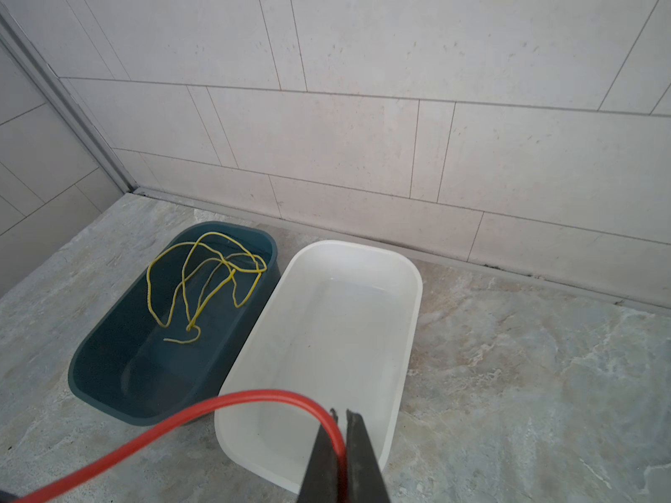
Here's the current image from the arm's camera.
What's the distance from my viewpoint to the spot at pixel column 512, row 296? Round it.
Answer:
36cm
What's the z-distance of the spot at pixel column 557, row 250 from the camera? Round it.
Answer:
36cm
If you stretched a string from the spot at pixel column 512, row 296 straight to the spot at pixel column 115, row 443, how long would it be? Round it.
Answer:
50cm
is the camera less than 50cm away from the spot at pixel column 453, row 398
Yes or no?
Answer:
yes
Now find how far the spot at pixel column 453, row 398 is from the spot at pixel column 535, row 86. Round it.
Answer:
29cm
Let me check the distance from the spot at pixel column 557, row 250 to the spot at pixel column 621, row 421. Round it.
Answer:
18cm
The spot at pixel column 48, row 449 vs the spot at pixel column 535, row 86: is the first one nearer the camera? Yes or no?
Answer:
no
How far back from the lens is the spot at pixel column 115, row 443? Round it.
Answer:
31cm
